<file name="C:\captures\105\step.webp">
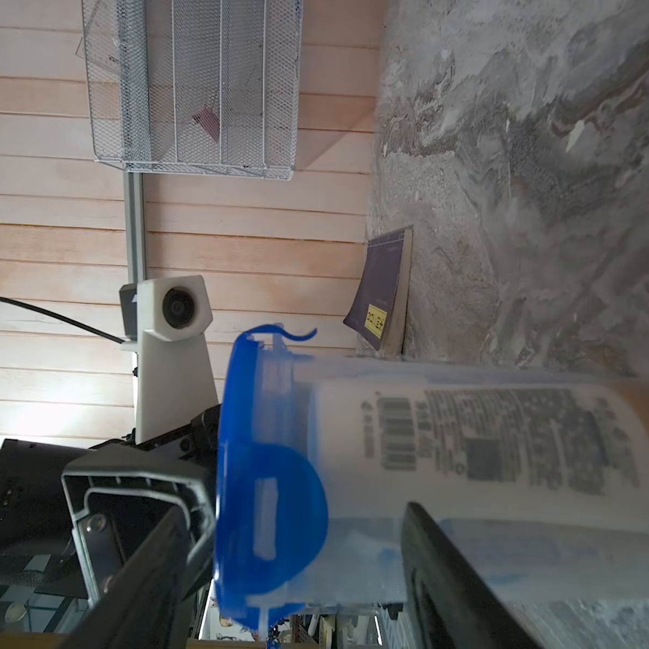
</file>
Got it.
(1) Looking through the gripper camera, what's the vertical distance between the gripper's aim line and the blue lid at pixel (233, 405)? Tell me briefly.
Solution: Looks like 0.9 inches up.
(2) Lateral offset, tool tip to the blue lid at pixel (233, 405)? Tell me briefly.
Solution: Approximately 0.7 inches left.
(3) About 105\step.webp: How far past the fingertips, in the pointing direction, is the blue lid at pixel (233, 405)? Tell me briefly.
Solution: Roughly 0.7 inches ahead of the tips.
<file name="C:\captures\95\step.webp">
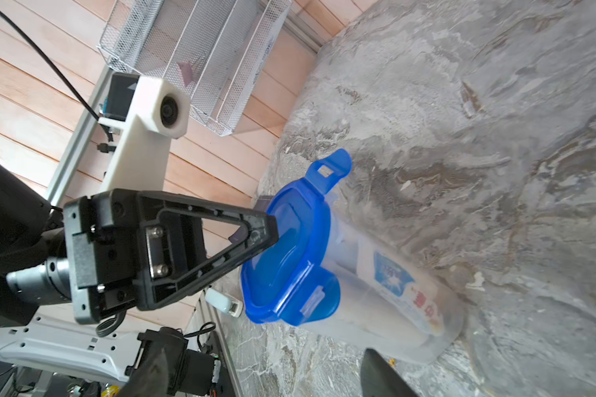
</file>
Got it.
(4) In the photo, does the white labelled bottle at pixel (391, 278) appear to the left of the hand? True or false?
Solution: false
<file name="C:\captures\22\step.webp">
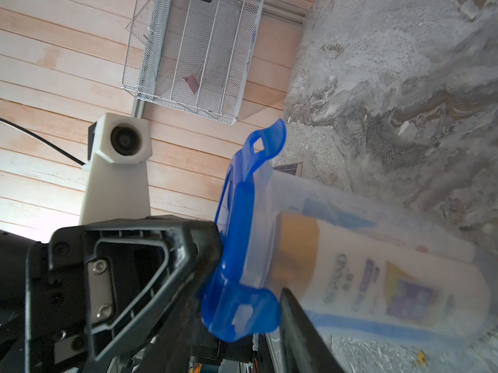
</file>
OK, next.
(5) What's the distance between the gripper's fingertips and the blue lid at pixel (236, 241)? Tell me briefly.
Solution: roughly 1.1 inches
